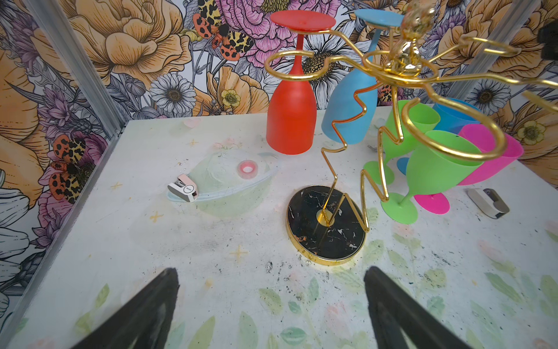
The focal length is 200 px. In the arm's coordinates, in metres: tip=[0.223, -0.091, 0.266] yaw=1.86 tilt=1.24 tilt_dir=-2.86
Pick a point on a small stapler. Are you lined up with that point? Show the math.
Small stapler: at (183, 188)
Where the gripper would land if it went straight down: (262, 343)
Error right in the image ≈ -0.173 m
Error up in the image ≈ 0.232 m
Image right, in the arm's axes = (cos(yaw), sin(yaw)) = (cos(1.86), sin(1.86)) = (-0.285, 0.958)
Image up, in the arm's axes = (-sin(yaw), cos(yaw)) = (-0.958, -0.285)
Move = error right * image right + error up * image up = -0.173 * (-0.285, 0.958) + 0.232 * (-0.958, -0.285) = (-0.173, -0.232) m
New position = tip + move = (0.223, -0.091) + (-0.173, -0.232) = (0.050, -0.323) m
Distance to move = sqrt((-0.173)^2 + (-0.232)^2) = 0.289 m
Lined up (within 0.02 m)? 0.289 >= 0.02, so no
